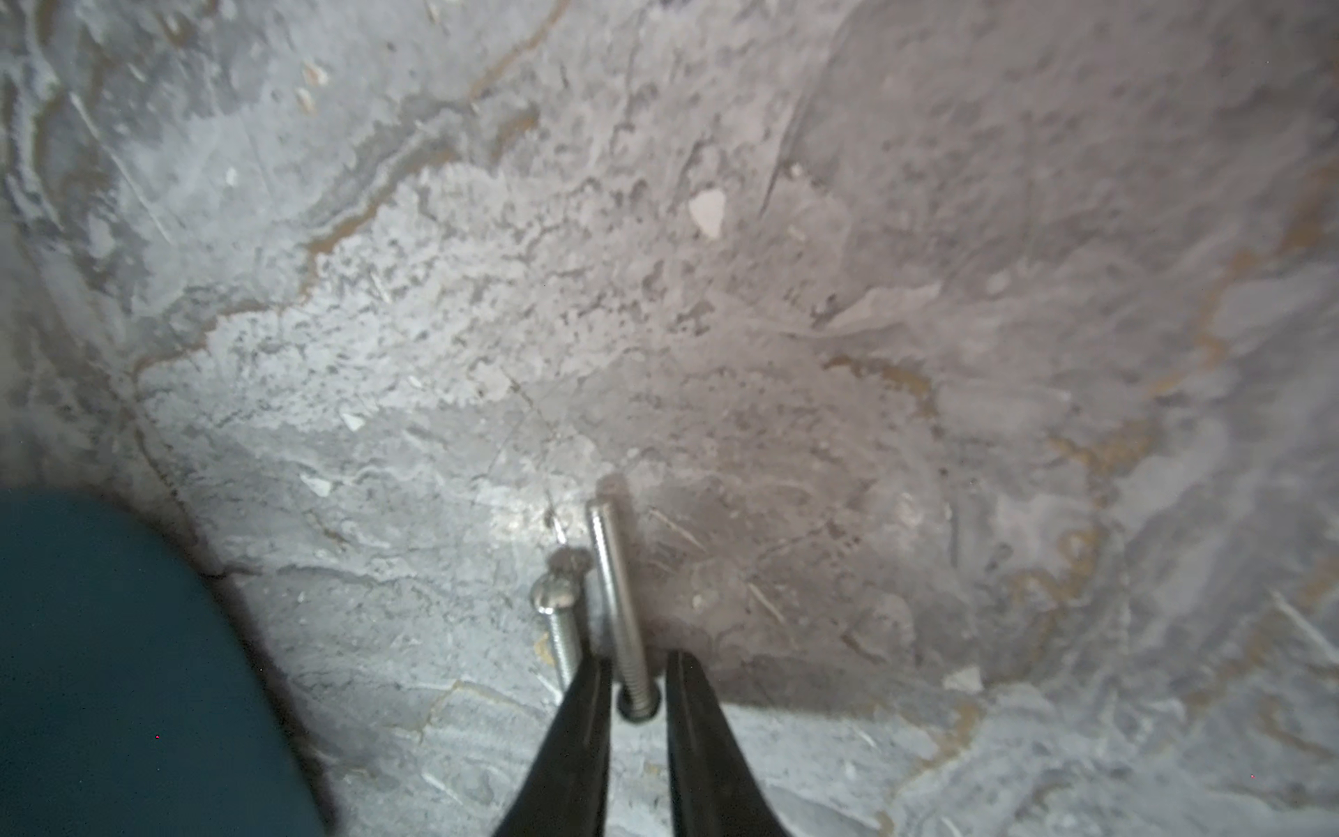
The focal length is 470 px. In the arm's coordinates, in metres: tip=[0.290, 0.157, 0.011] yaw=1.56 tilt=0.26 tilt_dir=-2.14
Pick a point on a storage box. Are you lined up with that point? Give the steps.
Storage box: at (109, 653)
Where the gripper would land: (646, 680)
Error right in the image ~ -0.106 m
Error up in the image ~ 0.005 m
Image right, in the arm's axes = (cos(yaw), sin(yaw)) = (cos(1.56), sin(1.56)) = (0.011, 1.000)
Image up, in the arm's axes = (-sin(yaw), cos(yaw)) = (-1.000, 0.011)
Move = error right * image right + error up * image up = -0.106 * (0.011, 1.000) + 0.005 * (-1.000, 0.011) = (-0.006, -0.106) m
Goal = tip + move = (0.290, 0.157) + (-0.006, -0.106) = (0.284, 0.051) m
Length of the move = sqrt((-0.006)**2 + (-0.106)**2) = 0.106 m
Lined up (within 0.02 m)? 0.106 >= 0.02, so no
